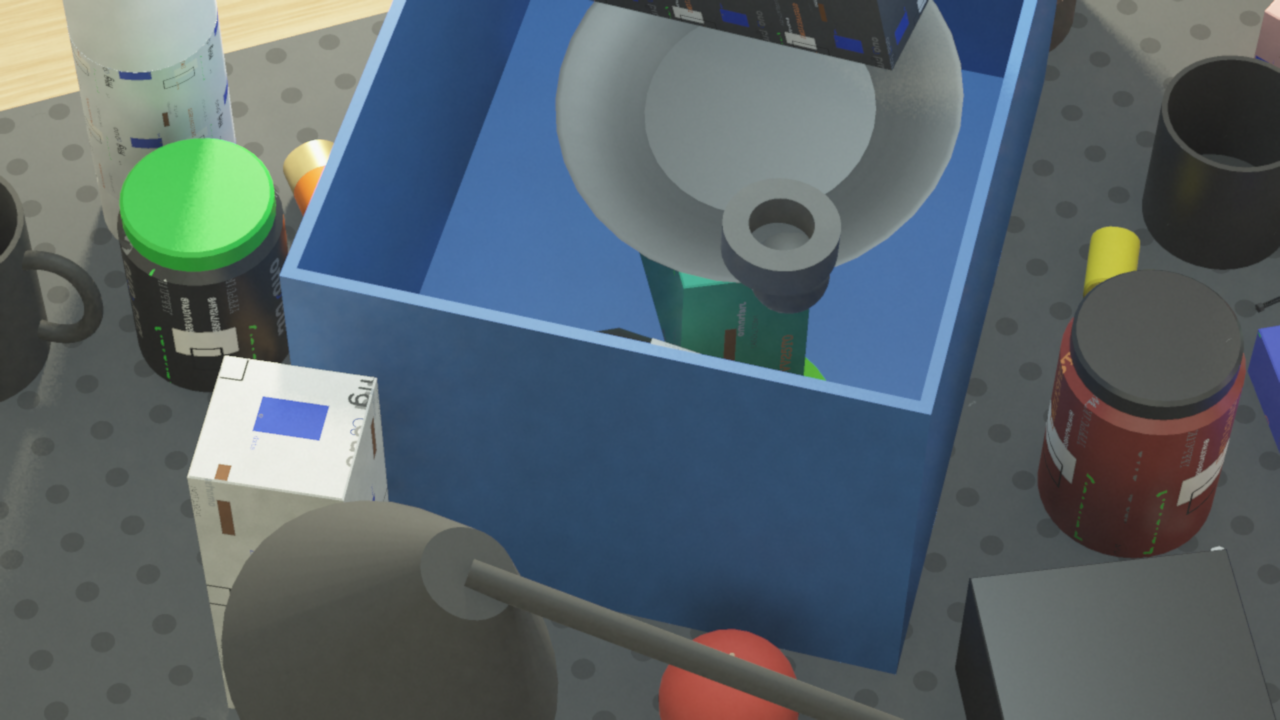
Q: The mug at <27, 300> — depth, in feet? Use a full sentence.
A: Measured from the camera, the mug at <27, 300> is 6 ft away.
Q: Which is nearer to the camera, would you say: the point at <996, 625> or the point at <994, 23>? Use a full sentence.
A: The point at <996, 625> and the point at <994, 23> differ in depth, and the closer of them is the point at <996, 625>.
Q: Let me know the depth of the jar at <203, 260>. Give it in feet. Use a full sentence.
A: The camera's distance to the jar at <203, 260> comes out to 5 ft.
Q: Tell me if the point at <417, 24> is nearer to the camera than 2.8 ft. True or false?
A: false
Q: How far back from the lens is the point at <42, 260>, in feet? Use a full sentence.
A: The estimated depth of the point at <42, 260> from the camera is 6 ft.
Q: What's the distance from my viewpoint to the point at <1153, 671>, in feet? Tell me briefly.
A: The depth of the point at <1153, 671> is 5 ft.
